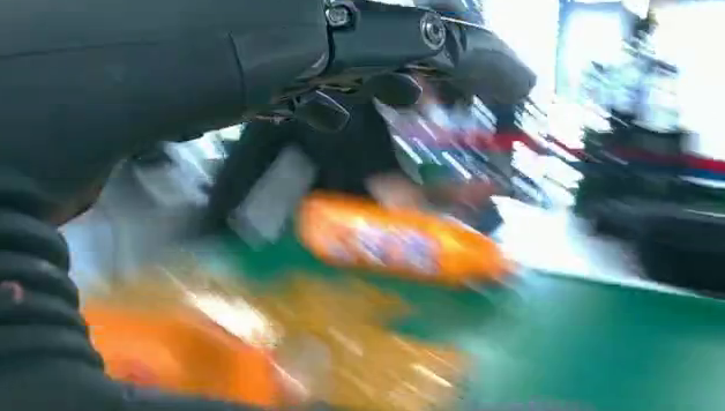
Q1. What is the distance between the camera and point <286, 372>?
Options: 86.5 cm | 181.1 cm | 41.3 cm | 19.7 cm
A1. 41.3 cm

Q2. What is the distance between the camera and point <652, 240>?
Options: 69.3 cm | 108.6 cm | 44.2 cm
A2. 69.3 cm

Q3. What is the distance between the camera and point <406, 338>?
Options: 18.6 cm | 49.5 cm | 80.8 cm | 30.4 cm
A3. 49.5 cm

Q4. What is the distance between the camera and point <316, 321>?
Options: 81.6 cm | 53.7 cm
A4. 53.7 cm

Q5. What is the distance between the camera and point <520, 259>?
Options: 166.5 cm | 20.1 cm | 82.3 cm | 40.7 cm
A5. 82.3 cm

Q6. What is the distance between the camera and point <361, 366>?
Options: 11.6 cm | 42.9 cm | 22.3 cm
A6. 42.9 cm

Q7. Given 30 cm, is point <321, 294> nearer the camera than that?
Options: No | Yes
A7. No

